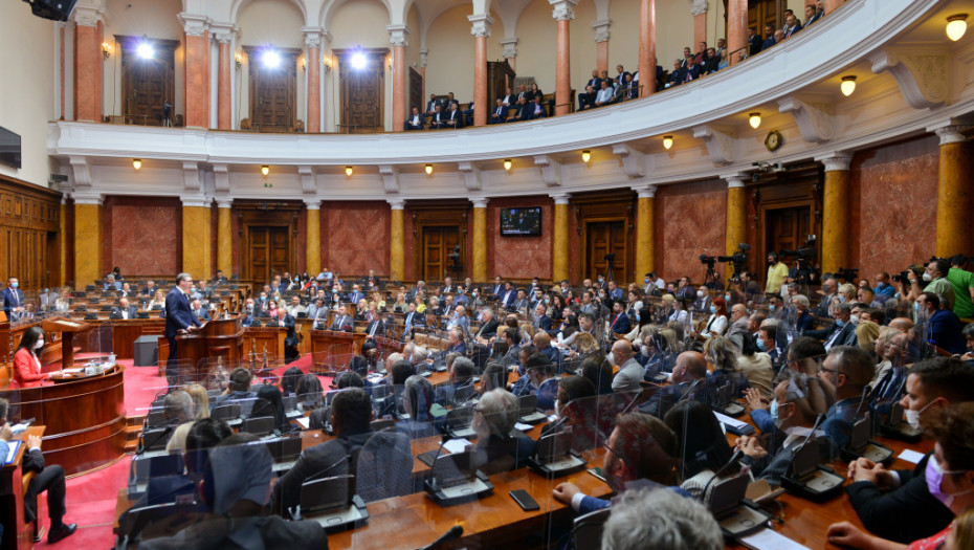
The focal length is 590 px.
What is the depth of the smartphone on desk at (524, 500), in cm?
289.8
